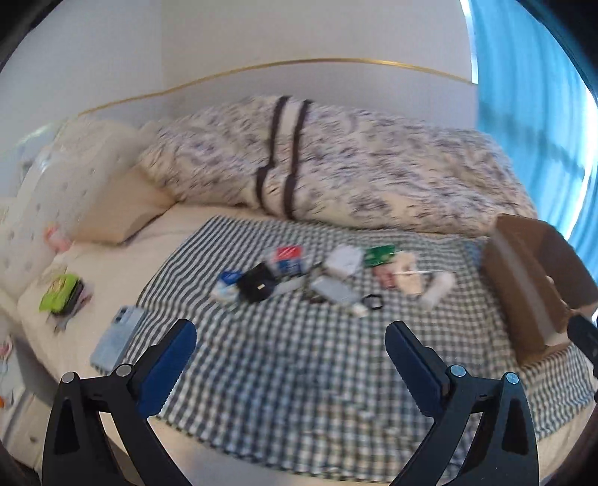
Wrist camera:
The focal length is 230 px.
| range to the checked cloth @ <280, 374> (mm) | 303 |
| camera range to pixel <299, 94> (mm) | 1081 |
